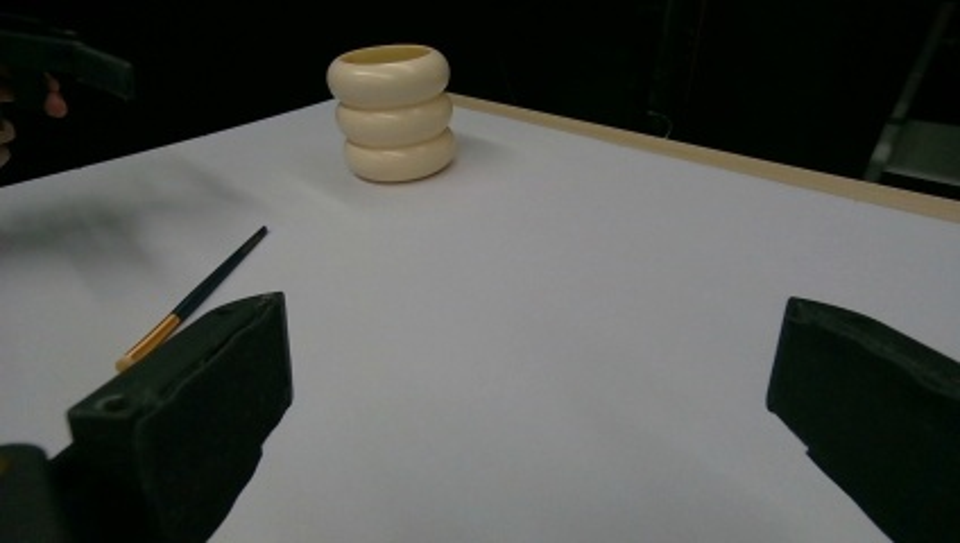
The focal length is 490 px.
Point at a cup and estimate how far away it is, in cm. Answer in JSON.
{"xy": [388, 80], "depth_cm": 38.5}
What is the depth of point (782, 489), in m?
0.188
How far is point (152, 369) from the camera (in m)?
0.063
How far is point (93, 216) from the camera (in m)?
0.432
